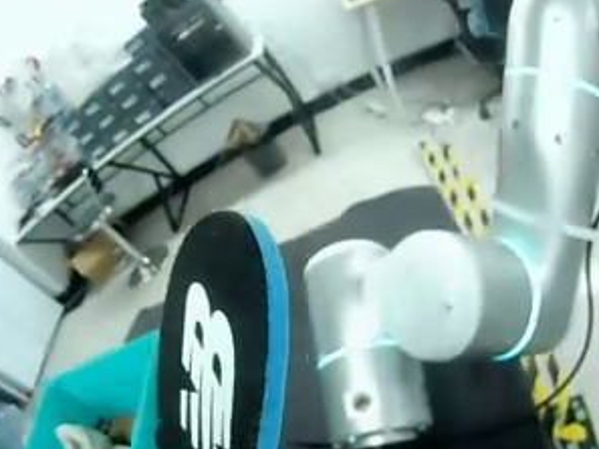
Operator: Is the spot at <551, 371> at a shallower depth than the spot at <571, 296>? (yes/no)
Robot: No
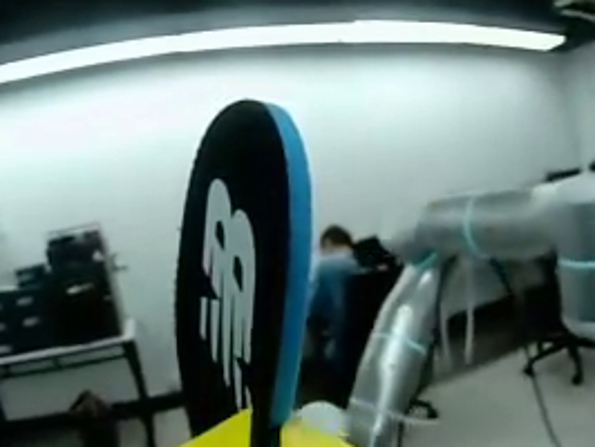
Operator: Is the spot at <345, 309> at a shallower depth than the spot at <484, 146>? (yes/no)
Robot: Yes
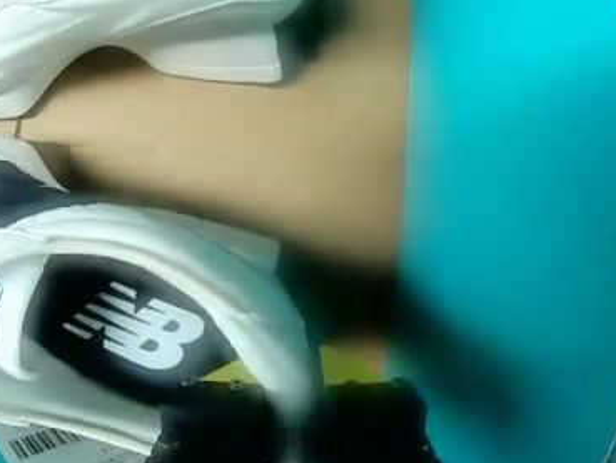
Operator: Is the spot at <573, 226> at a shallower depth than the spot at <378, 263>? (yes/no)
Robot: Yes
